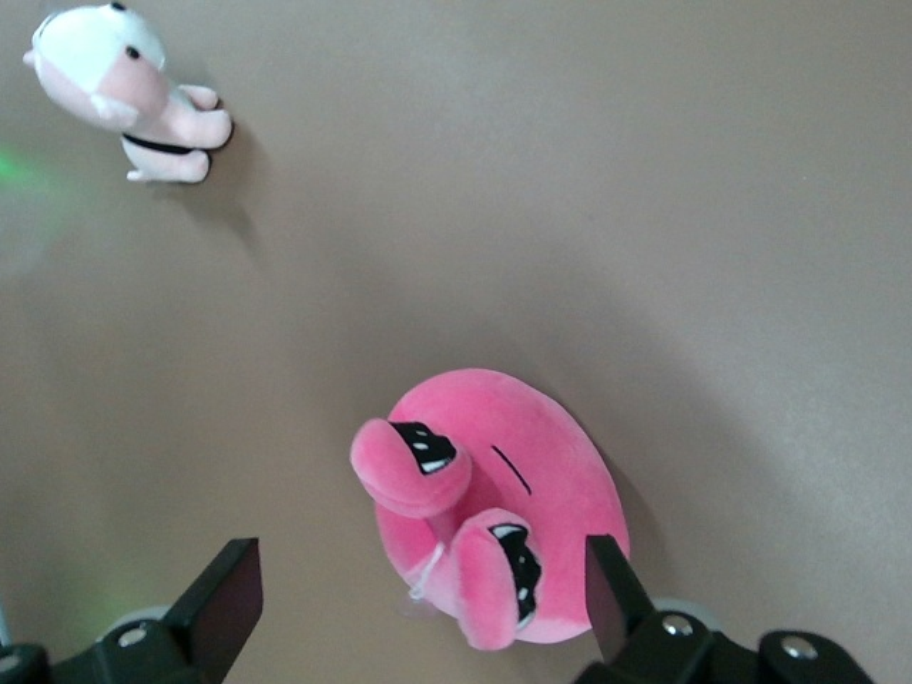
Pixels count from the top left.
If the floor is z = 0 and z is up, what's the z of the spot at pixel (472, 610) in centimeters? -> 18.7
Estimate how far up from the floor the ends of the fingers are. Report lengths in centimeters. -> 27.5
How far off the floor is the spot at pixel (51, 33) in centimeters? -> 16.8
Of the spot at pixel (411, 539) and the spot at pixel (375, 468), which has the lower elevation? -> spot at pixel (411, 539)
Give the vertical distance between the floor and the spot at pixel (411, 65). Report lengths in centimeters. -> 0.0
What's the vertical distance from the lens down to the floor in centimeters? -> 42.3
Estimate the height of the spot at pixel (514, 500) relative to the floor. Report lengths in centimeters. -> 14.1
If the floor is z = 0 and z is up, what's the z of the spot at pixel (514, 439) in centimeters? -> 11.7
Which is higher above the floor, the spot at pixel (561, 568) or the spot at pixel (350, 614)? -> spot at pixel (561, 568)
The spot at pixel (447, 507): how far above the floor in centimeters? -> 17.3
